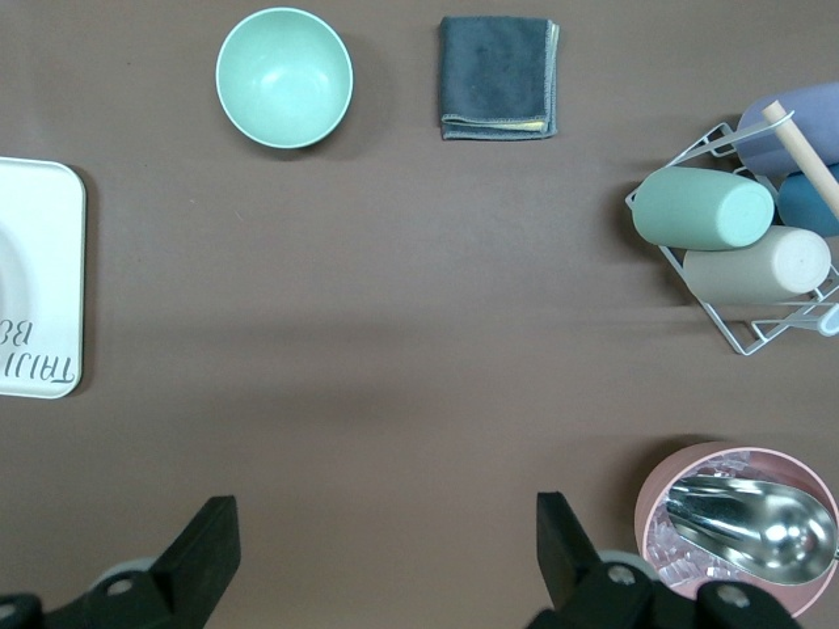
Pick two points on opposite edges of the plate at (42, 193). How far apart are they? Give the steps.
Actual span ~ 26.6 cm
Edges: (42, 161), (42, 397)
Apparent span = 397 - 161 = 236 px
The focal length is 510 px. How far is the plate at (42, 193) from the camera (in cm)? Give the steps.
Distance = focal length * actual span / apparent span = 510 * 26.6 / 236 = 57.5 cm
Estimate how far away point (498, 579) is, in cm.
60.1
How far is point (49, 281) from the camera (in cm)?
56.8
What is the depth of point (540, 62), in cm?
53.4
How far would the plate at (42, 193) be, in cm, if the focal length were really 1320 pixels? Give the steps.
Distance = focal length * actual span / apparent span = 1320 * 26.6 / 236 = 148.8 cm
